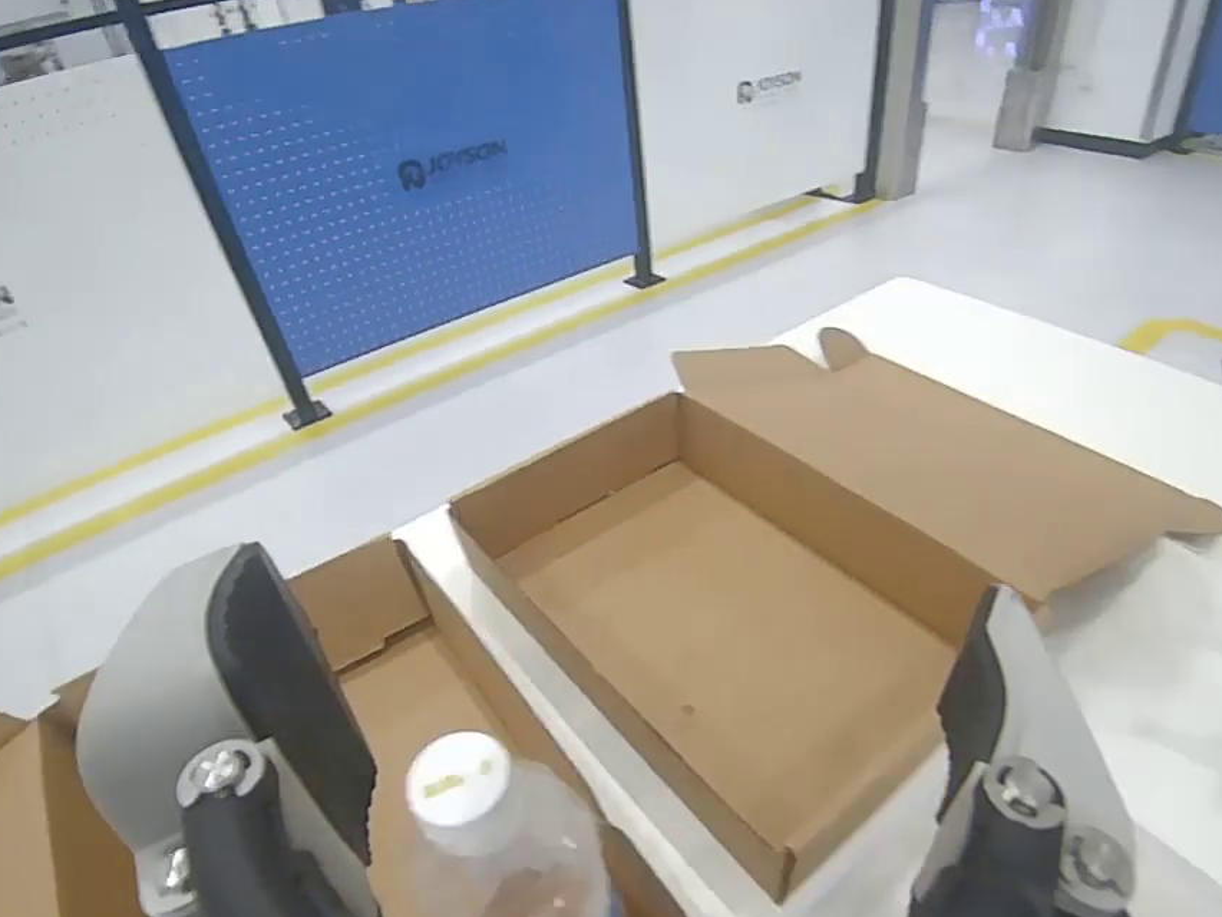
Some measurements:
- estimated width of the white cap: 2.8 cm
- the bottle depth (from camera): 19.9 cm
